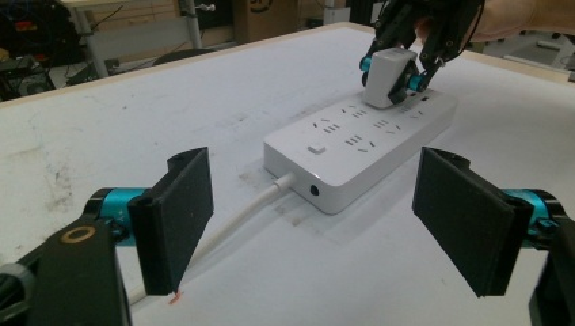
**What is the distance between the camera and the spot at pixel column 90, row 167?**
27.0 cm

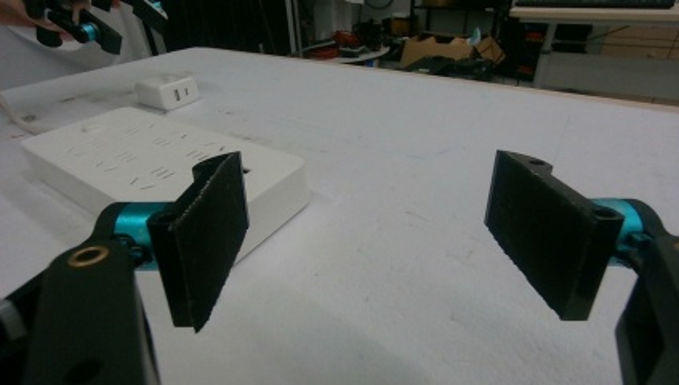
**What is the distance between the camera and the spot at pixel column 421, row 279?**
16.7 cm

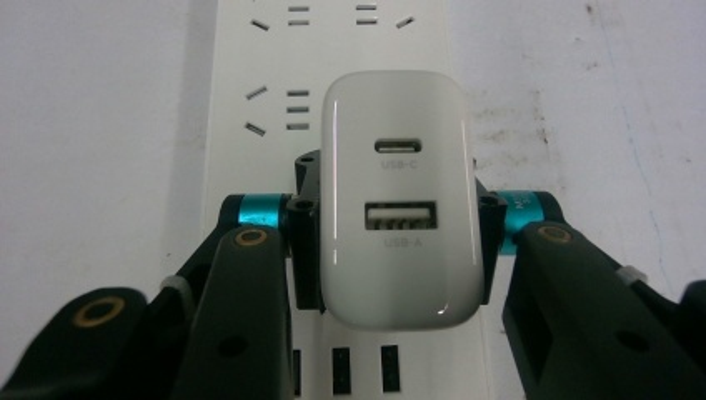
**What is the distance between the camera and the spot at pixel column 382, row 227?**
7.6 cm

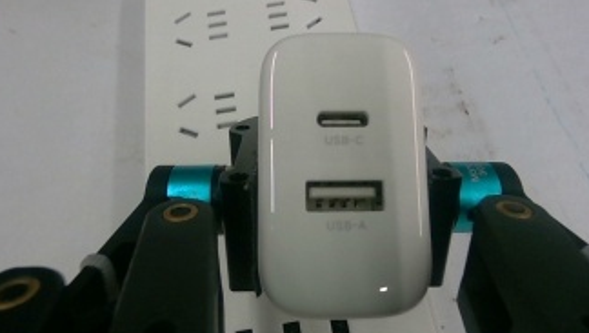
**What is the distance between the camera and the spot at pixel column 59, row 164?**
17.2 cm

